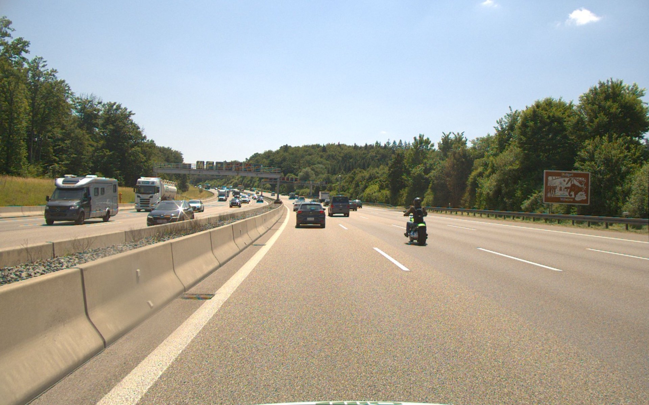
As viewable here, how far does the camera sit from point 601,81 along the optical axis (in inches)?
2052

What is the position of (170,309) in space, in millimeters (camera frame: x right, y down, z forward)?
(-2224, 1471, 7601)

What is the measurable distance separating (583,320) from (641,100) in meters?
50.0

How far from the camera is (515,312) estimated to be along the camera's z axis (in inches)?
300

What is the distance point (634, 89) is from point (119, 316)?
64857 mm

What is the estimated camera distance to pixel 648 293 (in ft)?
30.2

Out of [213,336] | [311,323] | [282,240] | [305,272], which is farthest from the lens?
[282,240]

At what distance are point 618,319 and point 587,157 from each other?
4125 centimetres

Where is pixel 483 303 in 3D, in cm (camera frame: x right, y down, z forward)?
(232, 150, 822)

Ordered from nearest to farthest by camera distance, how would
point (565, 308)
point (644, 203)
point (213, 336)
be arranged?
1. point (213, 336)
2. point (565, 308)
3. point (644, 203)

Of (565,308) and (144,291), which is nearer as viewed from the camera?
(144,291)

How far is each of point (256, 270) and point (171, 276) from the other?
343cm

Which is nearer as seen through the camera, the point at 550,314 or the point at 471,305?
the point at 550,314

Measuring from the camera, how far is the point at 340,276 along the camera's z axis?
11.0 meters

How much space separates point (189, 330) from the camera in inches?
253

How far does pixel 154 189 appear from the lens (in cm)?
6733

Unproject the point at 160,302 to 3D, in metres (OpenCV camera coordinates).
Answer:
(-2.34, 1.36, 7.53)

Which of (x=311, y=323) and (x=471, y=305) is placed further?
(x=471, y=305)

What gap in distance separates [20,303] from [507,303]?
21.2 ft

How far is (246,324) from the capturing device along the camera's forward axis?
6.78 meters

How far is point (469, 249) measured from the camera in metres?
17.2

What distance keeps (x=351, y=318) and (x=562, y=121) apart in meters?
55.4

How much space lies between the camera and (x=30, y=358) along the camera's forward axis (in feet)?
14.1
